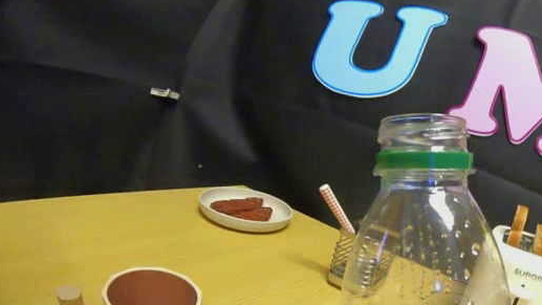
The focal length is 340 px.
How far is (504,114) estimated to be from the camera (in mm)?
574

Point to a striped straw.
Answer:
[337, 209]

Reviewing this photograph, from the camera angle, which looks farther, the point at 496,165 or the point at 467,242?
the point at 496,165

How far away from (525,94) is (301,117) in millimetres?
540

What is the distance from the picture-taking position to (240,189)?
866 millimetres

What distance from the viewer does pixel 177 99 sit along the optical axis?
3.861 feet

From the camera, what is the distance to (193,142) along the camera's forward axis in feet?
3.735

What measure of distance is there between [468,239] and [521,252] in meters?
0.310

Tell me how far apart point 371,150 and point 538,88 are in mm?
400

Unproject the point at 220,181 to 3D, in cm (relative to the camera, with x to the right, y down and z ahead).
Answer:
(-16.0, 9.6, 107.6)

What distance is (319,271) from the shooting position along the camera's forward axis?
0.499 m

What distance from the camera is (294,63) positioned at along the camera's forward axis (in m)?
0.934

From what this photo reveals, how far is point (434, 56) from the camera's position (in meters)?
0.690

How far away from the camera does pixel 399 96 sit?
0.729m

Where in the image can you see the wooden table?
(33,246)

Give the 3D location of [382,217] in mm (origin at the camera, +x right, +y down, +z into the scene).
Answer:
(32, 21, 93)

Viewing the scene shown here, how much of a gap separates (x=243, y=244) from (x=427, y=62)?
0.579 m

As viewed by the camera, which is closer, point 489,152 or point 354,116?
point 489,152

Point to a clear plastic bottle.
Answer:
(426, 278)

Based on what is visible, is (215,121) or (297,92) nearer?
(297,92)
